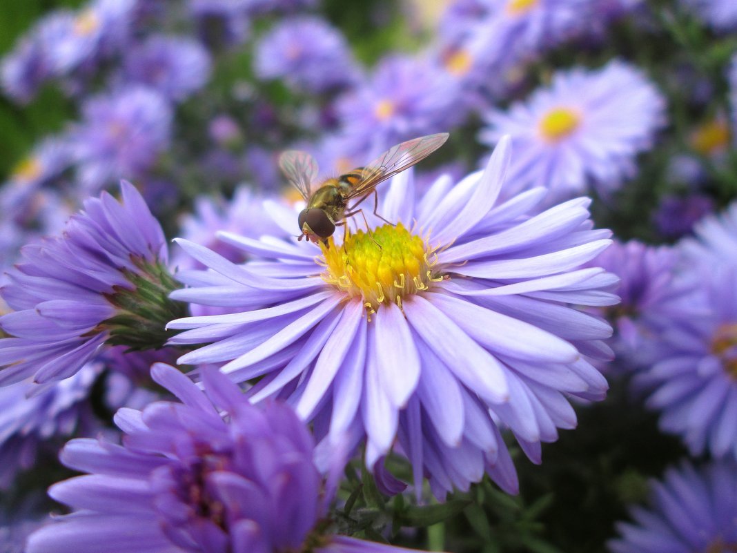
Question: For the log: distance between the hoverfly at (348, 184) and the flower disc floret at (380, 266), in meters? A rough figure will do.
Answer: roughly 0.01 m

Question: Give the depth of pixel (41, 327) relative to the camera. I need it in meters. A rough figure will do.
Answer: roughly 0.06 m

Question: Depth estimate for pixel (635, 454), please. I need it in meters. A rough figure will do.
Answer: roughly 0.10 m

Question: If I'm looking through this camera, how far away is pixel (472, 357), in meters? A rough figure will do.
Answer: roughly 0.06 m

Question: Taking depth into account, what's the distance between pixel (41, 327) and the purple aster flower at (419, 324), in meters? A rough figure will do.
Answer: roughly 0.03 m

